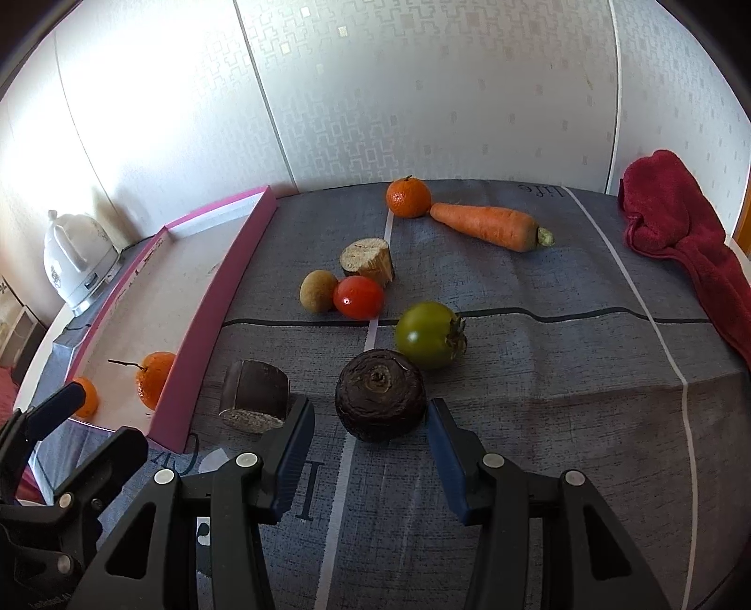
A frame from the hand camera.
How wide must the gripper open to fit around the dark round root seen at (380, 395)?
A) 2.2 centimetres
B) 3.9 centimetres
B) 3.9 centimetres

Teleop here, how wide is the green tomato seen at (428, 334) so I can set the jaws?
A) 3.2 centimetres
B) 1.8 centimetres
A) 3.2 centimetres

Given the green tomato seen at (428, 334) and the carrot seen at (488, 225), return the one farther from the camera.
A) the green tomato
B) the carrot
B) the carrot

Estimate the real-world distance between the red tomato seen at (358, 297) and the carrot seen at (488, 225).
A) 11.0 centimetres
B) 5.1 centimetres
A) 11.0 centimetres

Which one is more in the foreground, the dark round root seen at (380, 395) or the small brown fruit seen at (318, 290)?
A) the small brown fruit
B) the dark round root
B) the dark round root

